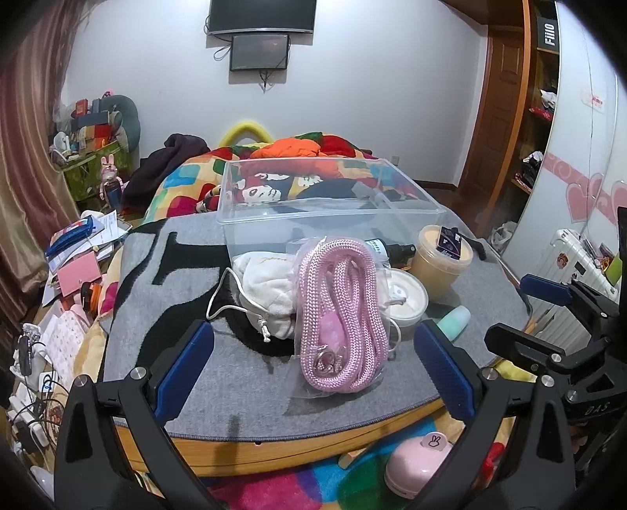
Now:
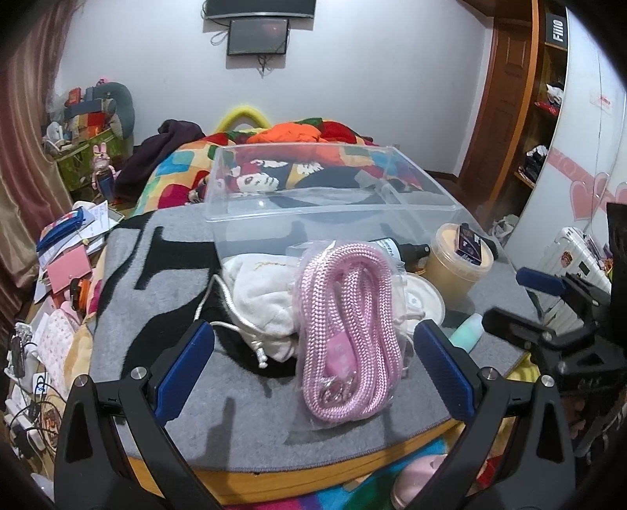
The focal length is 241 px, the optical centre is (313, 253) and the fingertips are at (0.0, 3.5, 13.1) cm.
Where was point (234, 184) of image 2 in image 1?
[240, 196]
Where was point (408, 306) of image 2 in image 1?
[393, 295]
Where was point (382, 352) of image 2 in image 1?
[369, 333]
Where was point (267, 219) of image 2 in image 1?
[271, 222]
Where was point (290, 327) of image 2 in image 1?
[289, 308]
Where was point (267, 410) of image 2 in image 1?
[269, 386]
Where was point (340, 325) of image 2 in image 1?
[331, 305]
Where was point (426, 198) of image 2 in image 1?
[414, 204]
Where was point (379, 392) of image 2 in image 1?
[367, 368]
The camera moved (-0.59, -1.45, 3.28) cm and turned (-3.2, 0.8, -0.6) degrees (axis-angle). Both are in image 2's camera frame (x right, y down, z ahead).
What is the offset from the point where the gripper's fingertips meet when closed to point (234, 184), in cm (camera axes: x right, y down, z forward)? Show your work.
In image 1: (240, 196)
Lens distortion: small
Corrected for the turn = (240, 196) rotated by (3.2, -0.8, 0.6) degrees = (236, 180)
Shift in y = 180 - 184 = -4 px, too small to triangulate
Depth by eye: about 30.7 cm
Right of the camera: about -10.8 cm
Down from the camera: about -9.4 cm
From the fingertips = (right, down, depth) - fingertips = (-10.8, -9.4, 30.7) - (0.0, 3.5, 13.1) = (-10.8, -12.9, 17.6) cm
Is that point where the fingertips would close? no
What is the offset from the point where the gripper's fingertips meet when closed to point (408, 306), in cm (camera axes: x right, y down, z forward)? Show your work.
In image 1: (393, 295)
Lens distortion: small
Corrected for the turn = (393, 295) rotated by (3.2, -0.8, 0.6) degrees = (388, 282)
Shift in y = 282 - 306 = -24 px
Pixels from centre = 282 - 253 = 29 px
Depth = (focal length * move down - pixels from centre * move ahead) / shift = (241 * (-1.45) - 29 * 3.28) / (-24) = (-349.45 - 95.12) / (-24) = -444.57 / (-24) = 18.5 cm
Right of the camera: about 7.8 cm
Down from the camera: about 4.4 cm
From the fingertips = (right, down, depth) - fingertips = (7.8, 4.4, 18.5) - (0.0, 3.5, 13.1) = (7.8, 0.9, 5.4) cm
Is that point where the fingertips would close? no
